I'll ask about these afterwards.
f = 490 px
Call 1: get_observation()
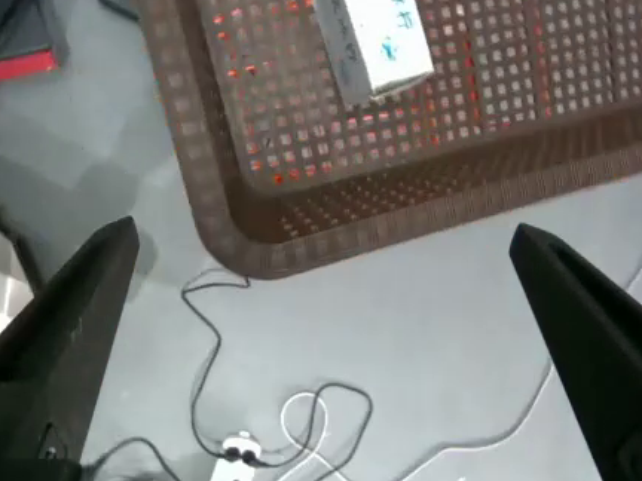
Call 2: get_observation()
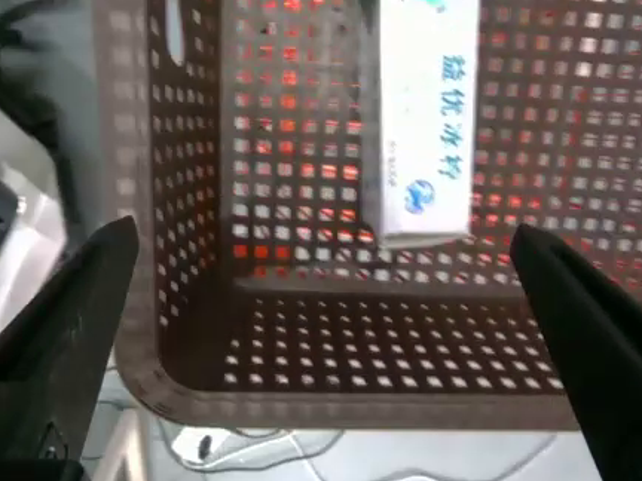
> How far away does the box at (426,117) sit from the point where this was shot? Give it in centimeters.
roughly 19.3 centimeters
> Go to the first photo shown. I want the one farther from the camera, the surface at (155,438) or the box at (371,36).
the surface at (155,438)
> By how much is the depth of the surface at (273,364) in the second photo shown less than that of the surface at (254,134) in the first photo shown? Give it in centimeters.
8.2 centimeters
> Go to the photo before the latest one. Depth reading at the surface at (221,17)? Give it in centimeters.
roughly 28.3 centimeters
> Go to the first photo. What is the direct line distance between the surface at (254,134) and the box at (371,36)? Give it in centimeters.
roughly 8.8 centimeters
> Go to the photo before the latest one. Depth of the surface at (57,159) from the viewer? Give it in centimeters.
roughly 98.6 centimeters
